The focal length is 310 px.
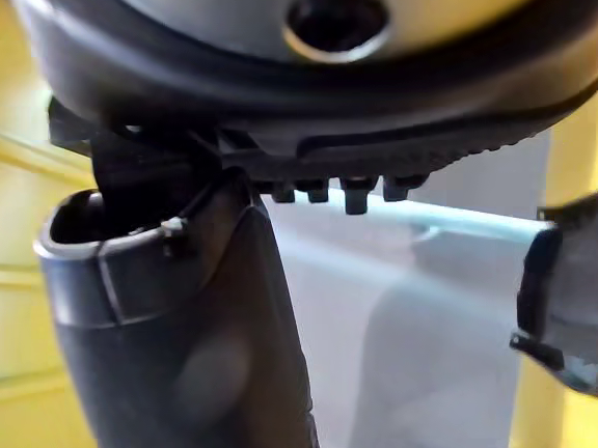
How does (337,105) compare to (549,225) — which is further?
(549,225)

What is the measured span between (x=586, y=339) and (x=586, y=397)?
21mm

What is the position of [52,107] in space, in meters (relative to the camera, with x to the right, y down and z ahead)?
(-0.055, -0.026, 0.071)

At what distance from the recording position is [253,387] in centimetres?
6.2

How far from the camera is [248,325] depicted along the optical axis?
0.06m

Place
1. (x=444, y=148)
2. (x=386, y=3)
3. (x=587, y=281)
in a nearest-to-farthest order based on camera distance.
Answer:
(x=386, y=3) → (x=444, y=148) → (x=587, y=281)

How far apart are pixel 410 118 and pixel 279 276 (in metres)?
0.05

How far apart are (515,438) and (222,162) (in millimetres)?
195

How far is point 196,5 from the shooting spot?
0.05 meters

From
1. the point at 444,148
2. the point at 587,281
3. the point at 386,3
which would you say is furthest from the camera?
the point at 587,281

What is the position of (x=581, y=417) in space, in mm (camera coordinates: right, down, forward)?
(107, 73, 115)

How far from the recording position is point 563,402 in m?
0.13

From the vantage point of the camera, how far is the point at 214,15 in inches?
2.07

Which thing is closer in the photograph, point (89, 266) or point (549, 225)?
point (89, 266)

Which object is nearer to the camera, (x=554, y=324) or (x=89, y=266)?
(x=89, y=266)

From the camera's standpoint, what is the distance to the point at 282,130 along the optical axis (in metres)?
0.07

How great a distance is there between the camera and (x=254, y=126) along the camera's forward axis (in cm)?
6.8

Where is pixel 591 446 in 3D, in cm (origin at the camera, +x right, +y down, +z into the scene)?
(10.5, 8.0, 10.8)

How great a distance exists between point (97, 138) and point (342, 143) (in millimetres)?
55

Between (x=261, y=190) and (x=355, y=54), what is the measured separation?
45 mm

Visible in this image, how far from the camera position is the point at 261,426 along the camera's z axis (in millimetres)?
68

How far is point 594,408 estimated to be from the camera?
111mm
